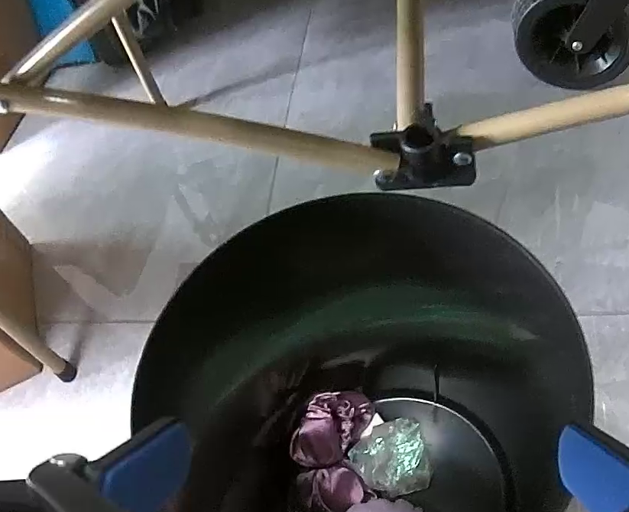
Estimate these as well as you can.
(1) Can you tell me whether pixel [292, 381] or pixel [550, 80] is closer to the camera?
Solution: Pixel [292, 381].
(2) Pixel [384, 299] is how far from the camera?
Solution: Maybe 37.5 centimeters.
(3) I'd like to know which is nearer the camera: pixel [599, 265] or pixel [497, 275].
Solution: pixel [497, 275]
